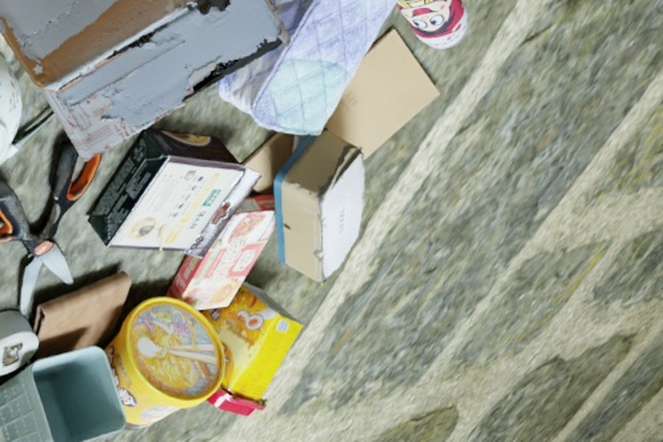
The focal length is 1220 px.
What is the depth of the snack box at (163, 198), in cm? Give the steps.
Opposite edges: (217, 137), (124, 248)
True size ~ 13.5 cm
Size in the image = sqrt((217 - 124)**2 + (248 - 137)**2) = 145 px
Depth = focal length * true size / size in the image = 1220 * 13.5 / 145 = 113.6 cm
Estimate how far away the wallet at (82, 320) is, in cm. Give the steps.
Opposite edges: (33, 325), (131, 283)
True size ~ 10.8 cm
Size in the image = sqrt((131 - 33)**2 + (325 - 283)**2) = 107 px
Depth = focal length * true size / size in the image = 1220 * 10.8 / 107 = 123.1 cm
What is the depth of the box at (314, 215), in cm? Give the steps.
Opposite edges: (324, 131), (311, 279)
True size ~ 15.1 cm
Size in the image = sqrt((324 - 311)**2 + (279 - 131)**2) = 149 px
Depth = focal length * true size / size in the image = 1220 * 15.1 / 149 = 123.6 cm
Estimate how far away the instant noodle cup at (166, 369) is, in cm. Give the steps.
Opposite edges: (115, 386), (222, 342)
True size ~ 12.2 cm
Size in the image = sqrt((222 - 115)**2 + (386 - 342)**2) = 116 px
Depth = focal length * true size / size in the image = 1220 * 12.2 / 116 = 128.3 cm
